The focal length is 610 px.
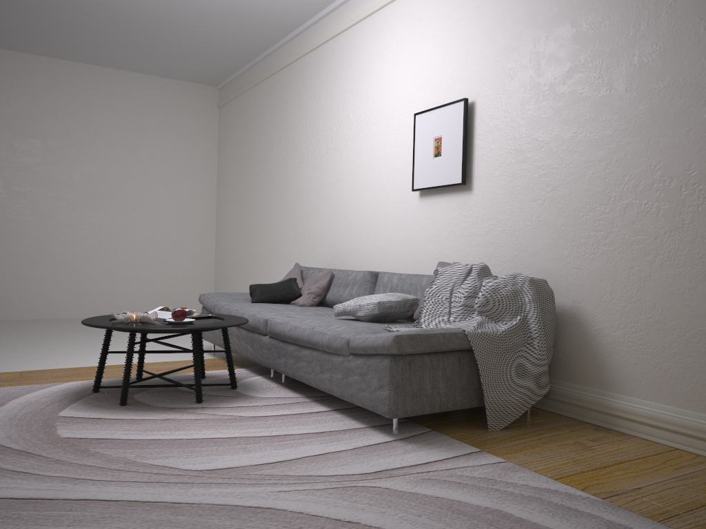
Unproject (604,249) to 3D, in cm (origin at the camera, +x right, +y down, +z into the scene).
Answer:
(118, -8, 318)

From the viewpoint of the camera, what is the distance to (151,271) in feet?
26.9

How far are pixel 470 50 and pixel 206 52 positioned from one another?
4163 mm

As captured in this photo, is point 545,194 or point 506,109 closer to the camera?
point 545,194

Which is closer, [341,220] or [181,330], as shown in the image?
[181,330]

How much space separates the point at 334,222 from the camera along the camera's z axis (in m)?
5.68

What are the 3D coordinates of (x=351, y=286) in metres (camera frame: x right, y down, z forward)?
(-0.20, 0.16, 4.63)

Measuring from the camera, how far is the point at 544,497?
2150mm

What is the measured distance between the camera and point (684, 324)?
9.21 feet

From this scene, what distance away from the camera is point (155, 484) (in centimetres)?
218

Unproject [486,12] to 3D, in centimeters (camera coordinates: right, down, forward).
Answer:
(71, -164, 397)

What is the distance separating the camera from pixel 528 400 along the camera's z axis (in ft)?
10.1

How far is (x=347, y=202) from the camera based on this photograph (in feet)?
17.9

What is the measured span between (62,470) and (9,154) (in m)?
6.29

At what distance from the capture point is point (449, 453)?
2.61 m

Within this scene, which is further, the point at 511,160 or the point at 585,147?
the point at 511,160

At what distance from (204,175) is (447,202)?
523cm

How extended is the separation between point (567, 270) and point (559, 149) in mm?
687

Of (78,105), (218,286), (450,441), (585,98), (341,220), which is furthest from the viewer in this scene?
(218,286)

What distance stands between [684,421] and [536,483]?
3.06ft

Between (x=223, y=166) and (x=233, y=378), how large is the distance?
5229mm

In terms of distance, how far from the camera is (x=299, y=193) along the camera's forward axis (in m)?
6.32

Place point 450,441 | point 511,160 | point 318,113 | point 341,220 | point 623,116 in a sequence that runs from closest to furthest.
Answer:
point 450,441, point 623,116, point 511,160, point 341,220, point 318,113
